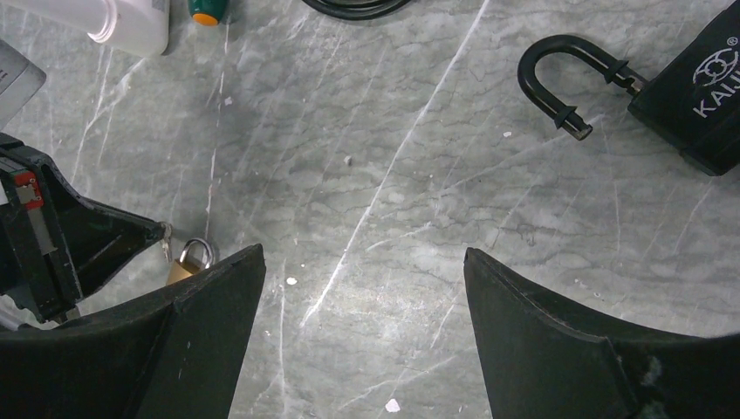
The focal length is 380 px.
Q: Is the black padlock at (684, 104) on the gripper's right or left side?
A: right
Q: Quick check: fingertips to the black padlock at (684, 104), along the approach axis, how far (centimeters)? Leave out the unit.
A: 5.3
